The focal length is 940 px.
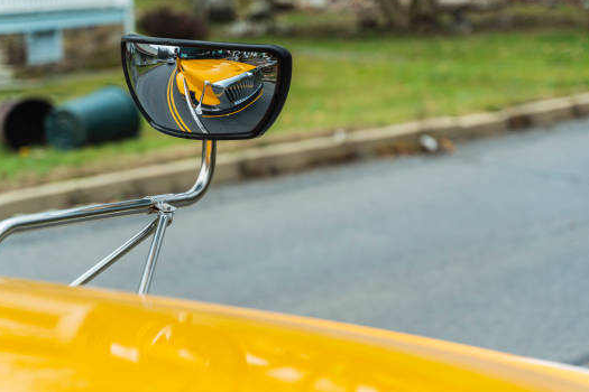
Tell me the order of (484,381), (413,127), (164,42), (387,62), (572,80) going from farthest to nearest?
(387,62) → (572,80) → (413,127) → (164,42) → (484,381)

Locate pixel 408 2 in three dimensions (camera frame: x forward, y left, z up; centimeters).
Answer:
(2011, -247, 418)

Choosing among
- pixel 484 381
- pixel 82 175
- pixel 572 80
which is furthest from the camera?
pixel 572 80

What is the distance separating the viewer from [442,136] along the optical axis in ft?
28.4

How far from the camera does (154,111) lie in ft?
5.48

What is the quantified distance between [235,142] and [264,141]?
260 millimetres

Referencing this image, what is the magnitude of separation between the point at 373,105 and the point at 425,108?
583 millimetres

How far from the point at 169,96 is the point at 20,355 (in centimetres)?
52

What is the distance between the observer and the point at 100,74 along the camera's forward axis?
1299cm

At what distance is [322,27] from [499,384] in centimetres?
1855

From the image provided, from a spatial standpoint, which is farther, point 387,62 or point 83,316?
point 387,62

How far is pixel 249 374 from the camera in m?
1.29

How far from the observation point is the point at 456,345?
158cm

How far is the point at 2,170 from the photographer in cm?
704

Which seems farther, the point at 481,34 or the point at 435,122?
the point at 481,34

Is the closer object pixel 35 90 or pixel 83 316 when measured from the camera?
pixel 83 316

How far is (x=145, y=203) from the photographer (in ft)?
5.76

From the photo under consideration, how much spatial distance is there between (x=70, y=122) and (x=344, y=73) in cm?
538

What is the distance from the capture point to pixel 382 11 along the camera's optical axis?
64.3ft

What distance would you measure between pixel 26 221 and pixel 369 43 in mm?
14942

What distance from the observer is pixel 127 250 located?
5.73 feet

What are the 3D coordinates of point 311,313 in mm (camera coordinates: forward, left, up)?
(4684, -84, -586)

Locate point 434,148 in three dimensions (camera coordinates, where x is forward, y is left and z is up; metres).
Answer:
(8.38, -1.26, 0.43)
